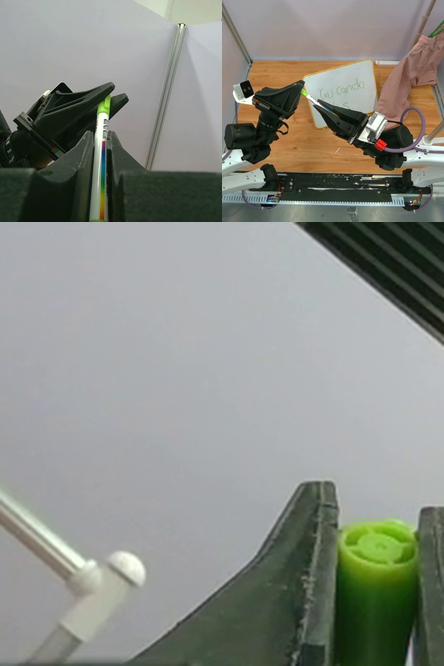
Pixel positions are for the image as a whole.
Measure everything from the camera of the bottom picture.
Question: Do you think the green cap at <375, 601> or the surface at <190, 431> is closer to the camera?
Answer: green cap at <375, 601>

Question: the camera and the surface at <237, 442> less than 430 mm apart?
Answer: no

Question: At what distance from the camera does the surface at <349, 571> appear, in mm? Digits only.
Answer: 116

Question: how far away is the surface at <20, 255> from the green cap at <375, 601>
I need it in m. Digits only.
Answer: 0.833

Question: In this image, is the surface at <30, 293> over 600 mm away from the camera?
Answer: yes

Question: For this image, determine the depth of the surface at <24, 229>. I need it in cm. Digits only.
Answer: 90.6

